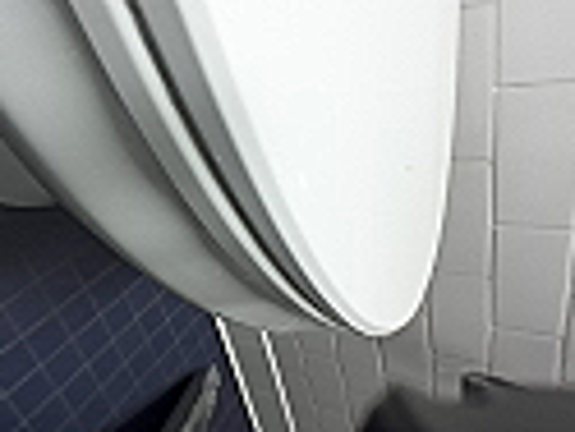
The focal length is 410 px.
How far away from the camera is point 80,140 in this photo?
0.14 m

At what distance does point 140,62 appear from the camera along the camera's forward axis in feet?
0.38

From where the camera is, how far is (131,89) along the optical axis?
0.12 metres

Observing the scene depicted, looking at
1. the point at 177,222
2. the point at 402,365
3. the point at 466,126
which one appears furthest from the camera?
the point at 402,365

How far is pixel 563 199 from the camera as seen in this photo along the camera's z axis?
1.502 ft

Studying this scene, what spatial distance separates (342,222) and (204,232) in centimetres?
6.8

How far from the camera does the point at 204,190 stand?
0.14m

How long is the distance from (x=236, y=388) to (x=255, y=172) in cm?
86.1

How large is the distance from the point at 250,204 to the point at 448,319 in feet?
1.73

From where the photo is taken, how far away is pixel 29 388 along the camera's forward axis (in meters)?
0.50

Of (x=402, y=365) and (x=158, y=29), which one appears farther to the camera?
(x=402, y=365)

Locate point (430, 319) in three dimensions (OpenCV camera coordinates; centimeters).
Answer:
(20.3, 14.9, 60.4)

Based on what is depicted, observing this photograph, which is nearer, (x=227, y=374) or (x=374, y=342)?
(x=374, y=342)

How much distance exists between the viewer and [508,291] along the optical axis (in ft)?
1.74

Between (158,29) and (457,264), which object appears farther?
(457,264)

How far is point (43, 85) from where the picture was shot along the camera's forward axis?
0.432ft

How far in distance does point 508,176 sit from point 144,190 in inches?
17.12

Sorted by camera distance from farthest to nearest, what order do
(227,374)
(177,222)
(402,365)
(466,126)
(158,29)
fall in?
(227,374)
(402,365)
(466,126)
(177,222)
(158,29)

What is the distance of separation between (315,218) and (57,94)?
105 mm

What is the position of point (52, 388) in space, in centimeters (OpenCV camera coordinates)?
(-31.9, 23.5, 53.1)

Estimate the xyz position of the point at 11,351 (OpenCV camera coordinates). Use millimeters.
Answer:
(-344, 170, 485)

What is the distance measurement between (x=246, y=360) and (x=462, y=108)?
0.64 metres

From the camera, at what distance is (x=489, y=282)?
21.13 inches
